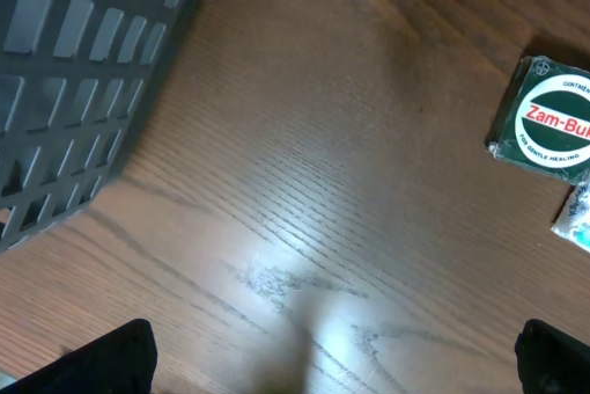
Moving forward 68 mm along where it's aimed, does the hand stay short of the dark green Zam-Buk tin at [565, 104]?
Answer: yes
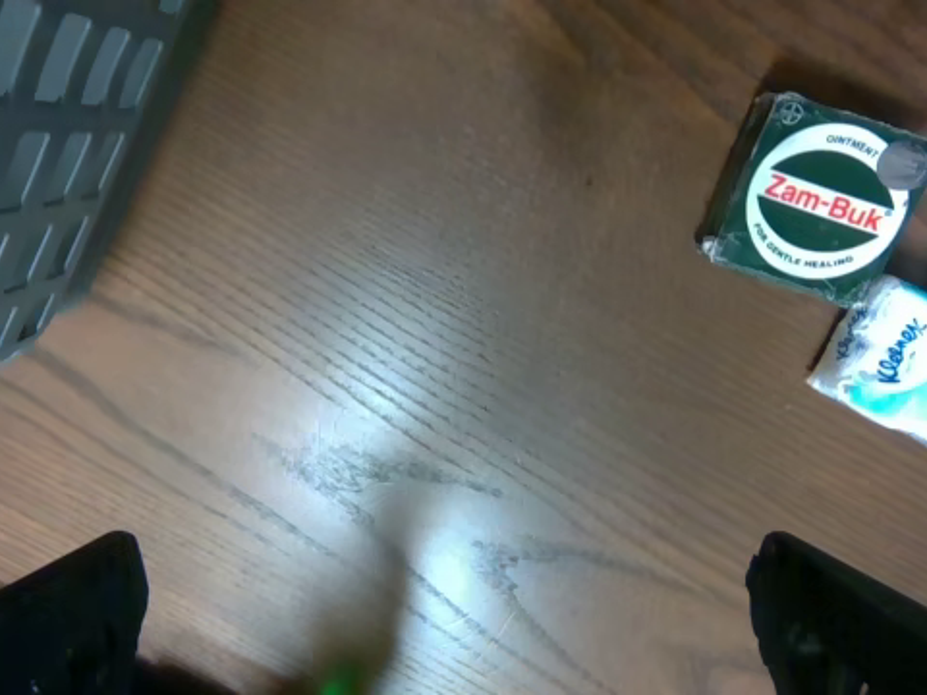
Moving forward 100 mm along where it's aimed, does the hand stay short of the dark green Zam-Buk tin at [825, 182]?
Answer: yes
